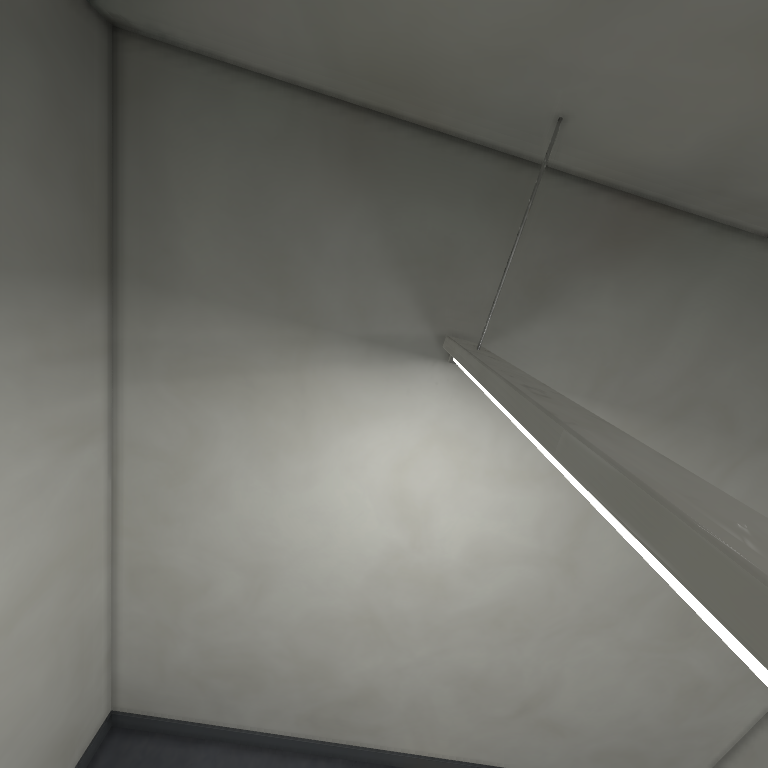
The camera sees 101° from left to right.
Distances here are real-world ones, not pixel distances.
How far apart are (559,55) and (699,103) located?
0.804 ft

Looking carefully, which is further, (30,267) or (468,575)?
(468,575)

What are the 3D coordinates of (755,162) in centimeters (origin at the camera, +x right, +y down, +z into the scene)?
(72.0, -42.9, 60.3)

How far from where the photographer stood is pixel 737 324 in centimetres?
95.7

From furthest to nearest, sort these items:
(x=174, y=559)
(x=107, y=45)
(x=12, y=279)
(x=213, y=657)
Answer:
(x=213, y=657) > (x=174, y=559) > (x=107, y=45) > (x=12, y=279)

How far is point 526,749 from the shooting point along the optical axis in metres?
1.607

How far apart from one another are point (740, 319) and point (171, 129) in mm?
1703

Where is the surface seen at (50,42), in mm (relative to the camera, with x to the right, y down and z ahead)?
(-670, -686, 625)

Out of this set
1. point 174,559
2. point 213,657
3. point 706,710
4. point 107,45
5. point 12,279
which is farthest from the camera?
point 706,710

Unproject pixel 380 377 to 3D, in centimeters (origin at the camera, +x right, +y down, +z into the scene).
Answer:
(-1.1, -2.1, 99.8)

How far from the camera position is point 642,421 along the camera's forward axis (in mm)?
1053

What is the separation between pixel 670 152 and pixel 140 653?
2462 mm

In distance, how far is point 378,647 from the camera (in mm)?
1371

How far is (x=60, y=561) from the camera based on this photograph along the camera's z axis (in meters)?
0.970

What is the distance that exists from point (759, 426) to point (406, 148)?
57.53 inches

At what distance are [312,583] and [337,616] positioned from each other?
0.206 meters

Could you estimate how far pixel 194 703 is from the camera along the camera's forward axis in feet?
4.839

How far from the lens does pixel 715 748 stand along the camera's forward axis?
1.618 metres

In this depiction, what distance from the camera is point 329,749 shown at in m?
1.573

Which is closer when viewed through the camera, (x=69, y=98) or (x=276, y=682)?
(x=69, y=98)

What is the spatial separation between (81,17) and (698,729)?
3492mm

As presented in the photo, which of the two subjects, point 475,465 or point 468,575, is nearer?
point 475,465

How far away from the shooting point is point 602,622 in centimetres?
133.6
